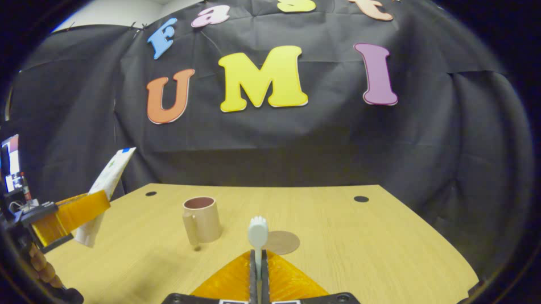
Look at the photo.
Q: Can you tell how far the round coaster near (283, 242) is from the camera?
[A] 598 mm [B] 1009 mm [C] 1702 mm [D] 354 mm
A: D
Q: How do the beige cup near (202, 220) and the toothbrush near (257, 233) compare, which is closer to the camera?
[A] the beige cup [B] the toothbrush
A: B
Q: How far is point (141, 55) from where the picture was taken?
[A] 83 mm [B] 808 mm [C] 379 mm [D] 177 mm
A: B
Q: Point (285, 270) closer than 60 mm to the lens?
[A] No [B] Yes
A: A
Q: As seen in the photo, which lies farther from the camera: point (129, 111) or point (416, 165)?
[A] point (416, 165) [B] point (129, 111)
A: B
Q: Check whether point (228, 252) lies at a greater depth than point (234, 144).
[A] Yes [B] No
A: B
